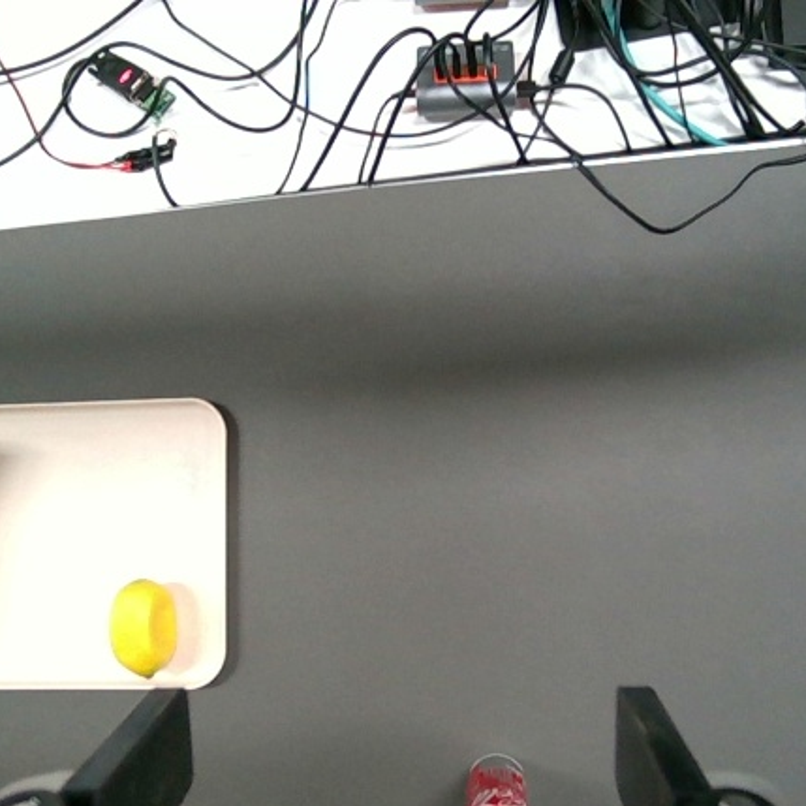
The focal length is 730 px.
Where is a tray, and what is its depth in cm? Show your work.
Location: (83, 498)
Edges: (35, 403), (37, 689)
Size in the image = √((37 - 35)² + (689 - 403)²) = 286 px
Actual size ≈ 27.0 cm
Distance from the camera = focal length · actual size / size in the image = 730 · 27.0 / 286 = 68.9 cm
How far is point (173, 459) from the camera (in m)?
0.680
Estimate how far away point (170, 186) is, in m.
0.709
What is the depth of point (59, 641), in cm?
67.1
